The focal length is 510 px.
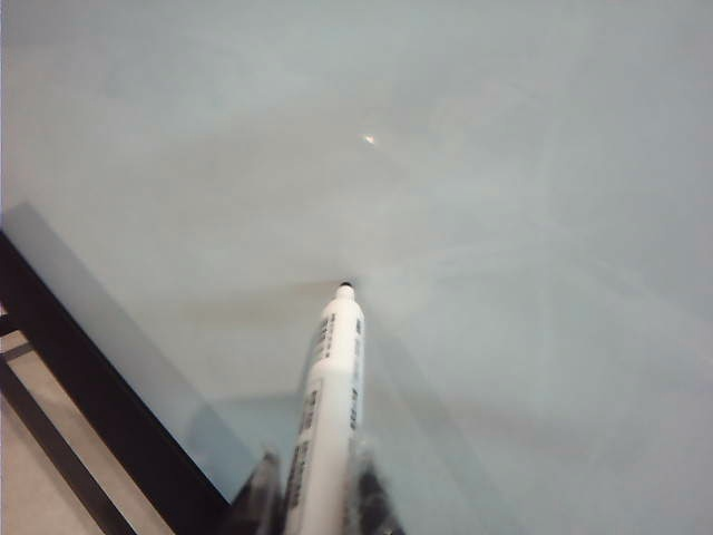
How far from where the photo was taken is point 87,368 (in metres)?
0.403

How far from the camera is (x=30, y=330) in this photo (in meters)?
0.413

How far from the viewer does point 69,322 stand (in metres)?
0.423

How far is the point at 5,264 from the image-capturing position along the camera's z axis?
444mm
